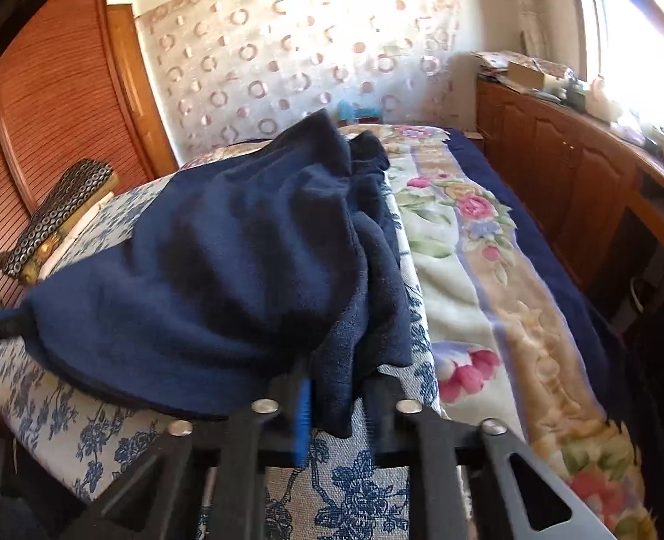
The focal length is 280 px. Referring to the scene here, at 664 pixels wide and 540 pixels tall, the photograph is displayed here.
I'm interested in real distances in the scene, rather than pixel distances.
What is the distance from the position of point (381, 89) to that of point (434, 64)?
420 millimetres

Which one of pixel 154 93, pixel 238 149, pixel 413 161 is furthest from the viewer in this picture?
pixel 154 93

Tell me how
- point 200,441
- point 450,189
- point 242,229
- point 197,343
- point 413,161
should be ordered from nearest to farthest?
point 200,441 → point 197,343 → point 242,229 → point 450,189 → point 413,161

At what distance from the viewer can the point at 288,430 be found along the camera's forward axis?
0.068 m

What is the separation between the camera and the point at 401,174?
86.2 centimetres

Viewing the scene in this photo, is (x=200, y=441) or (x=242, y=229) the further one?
(x=242, y=229)

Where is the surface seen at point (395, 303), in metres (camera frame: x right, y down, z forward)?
(0.028, 0.014, 0.121)

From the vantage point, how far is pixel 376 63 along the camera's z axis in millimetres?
1528

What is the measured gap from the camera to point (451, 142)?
106.9cm

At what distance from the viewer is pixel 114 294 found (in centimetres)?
15.6

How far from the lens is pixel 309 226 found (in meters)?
0.173

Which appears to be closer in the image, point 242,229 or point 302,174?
point 242,229

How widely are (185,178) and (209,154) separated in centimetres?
121.7

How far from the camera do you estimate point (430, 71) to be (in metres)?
1.479

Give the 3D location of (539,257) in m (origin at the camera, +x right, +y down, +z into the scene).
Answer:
(0.460, -0.035, 0.505)

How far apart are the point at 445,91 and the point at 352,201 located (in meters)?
1.956

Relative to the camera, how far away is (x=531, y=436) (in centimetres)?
26.7

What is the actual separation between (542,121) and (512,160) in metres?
0.375

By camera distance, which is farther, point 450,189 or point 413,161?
point 413,161

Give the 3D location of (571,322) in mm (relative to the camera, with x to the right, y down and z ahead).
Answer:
(432, 87, 368)

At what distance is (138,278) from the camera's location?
0.179 m

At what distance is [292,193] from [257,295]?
0.312 feet

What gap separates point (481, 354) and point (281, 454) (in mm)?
407
